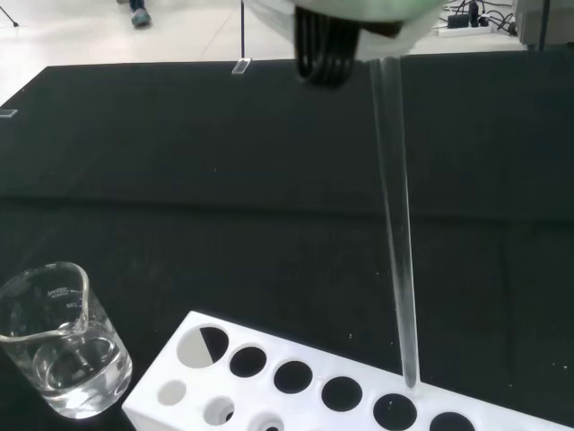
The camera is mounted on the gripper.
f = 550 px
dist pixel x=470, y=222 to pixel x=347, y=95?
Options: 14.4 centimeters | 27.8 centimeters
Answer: 27.8 centimeters
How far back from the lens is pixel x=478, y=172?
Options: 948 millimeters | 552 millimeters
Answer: 552 millimeters
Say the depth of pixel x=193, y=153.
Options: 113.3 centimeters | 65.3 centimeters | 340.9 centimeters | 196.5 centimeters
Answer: 65.3 centimeters
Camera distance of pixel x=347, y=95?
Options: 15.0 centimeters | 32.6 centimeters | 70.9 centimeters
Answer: 70.9 centimeters
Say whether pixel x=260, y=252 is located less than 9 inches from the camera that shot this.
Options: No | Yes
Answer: No
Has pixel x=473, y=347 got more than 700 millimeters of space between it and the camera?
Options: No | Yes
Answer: No
